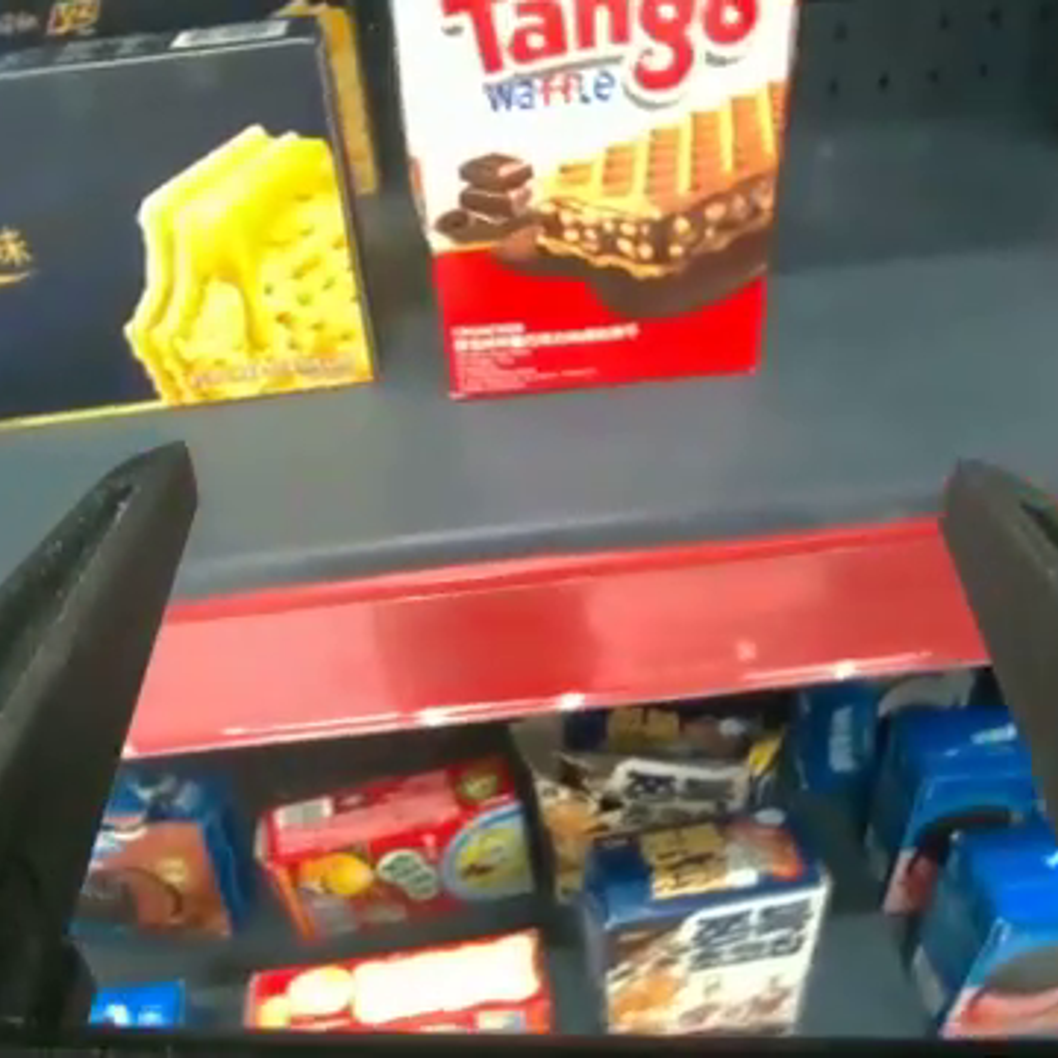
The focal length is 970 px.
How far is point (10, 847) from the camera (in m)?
0.079
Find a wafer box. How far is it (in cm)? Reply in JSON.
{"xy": [601, 180], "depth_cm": 25.3}
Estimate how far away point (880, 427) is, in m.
0.268
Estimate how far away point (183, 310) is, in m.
0.290
